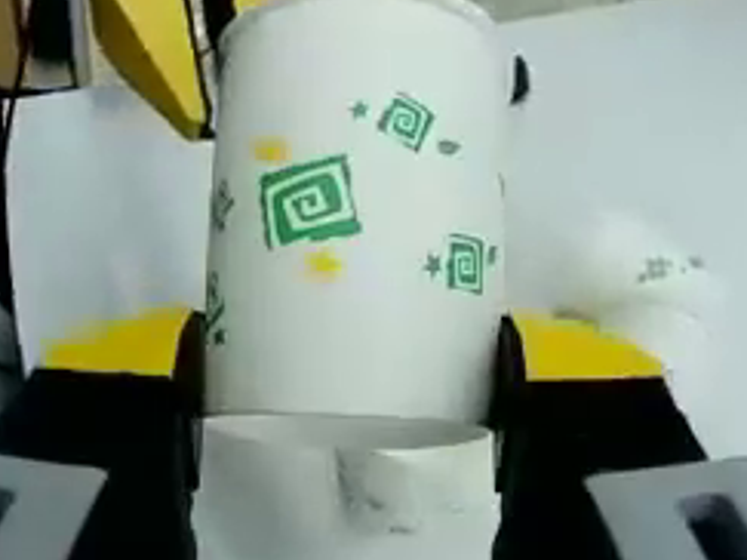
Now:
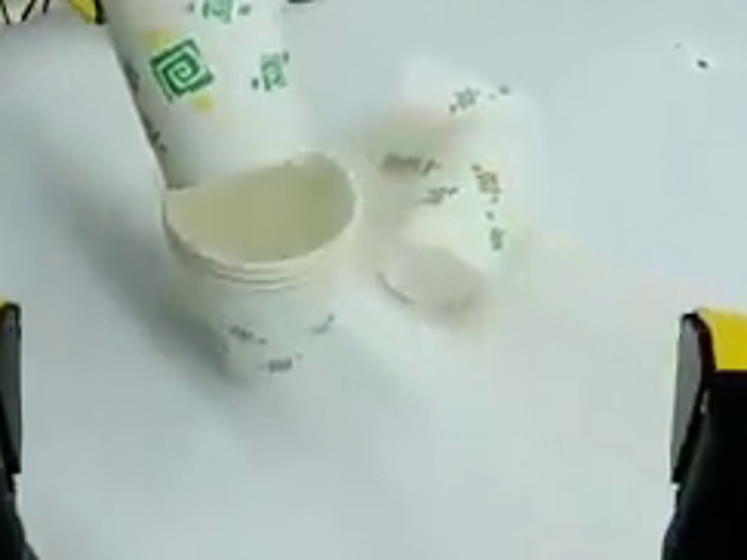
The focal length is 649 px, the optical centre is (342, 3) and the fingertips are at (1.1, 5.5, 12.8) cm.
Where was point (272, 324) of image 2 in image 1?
[403, 492]
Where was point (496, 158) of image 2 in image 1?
[672, 345]
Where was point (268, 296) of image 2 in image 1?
[402, 470]
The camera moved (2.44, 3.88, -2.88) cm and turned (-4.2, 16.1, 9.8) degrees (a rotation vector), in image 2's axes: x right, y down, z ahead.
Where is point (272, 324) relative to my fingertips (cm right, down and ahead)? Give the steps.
Same point in image 1: (403, 492)
Lens distortion: too large to triangulate
Depth by eye ≈ 21.9 cm
Right of the camera ≈ -2.6 cm
Down from the camera ≈ 11.9 cm
From the fingertips = (right, down, depth) − fingertips = (-2.6, 11.9, 21.9) − (1.1, 5.5, 12.8) = (-3.7, 6.4, 9.1) cm
Would the fingertips close on that exact spot? no
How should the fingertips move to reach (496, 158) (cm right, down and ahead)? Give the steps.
Same point in image 1: (672, 345)
Lens distortion: too large to triangulate
Depth by eye ≈ 30.8 cm
Right of the camera ≈ 7.6 cm
Down from the camera ≈ 7.6 cm
From the fingertips = (right, down, depth) − fingertips = (7.6, 7.6, 30.8) − (1.1, 5.5, 12.8) = (6.5, 2.1, 18.0) cm
Would the fingertips close on that exact spot? no
